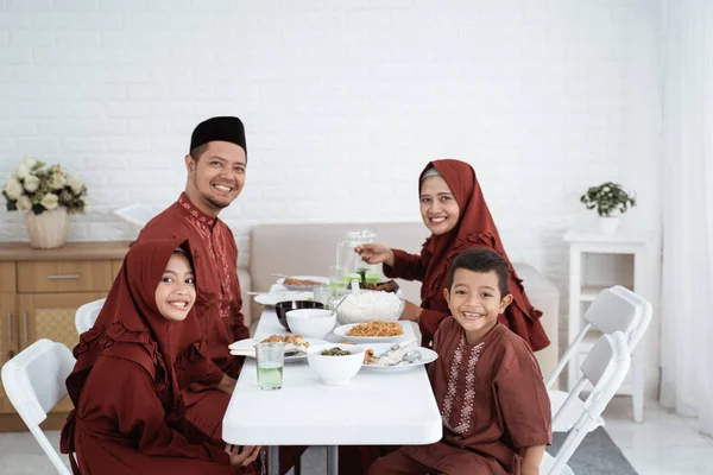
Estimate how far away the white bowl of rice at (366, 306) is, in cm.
273.2
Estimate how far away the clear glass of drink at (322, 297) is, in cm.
290.4
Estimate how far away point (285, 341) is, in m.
2.385
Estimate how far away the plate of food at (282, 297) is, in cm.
313.3
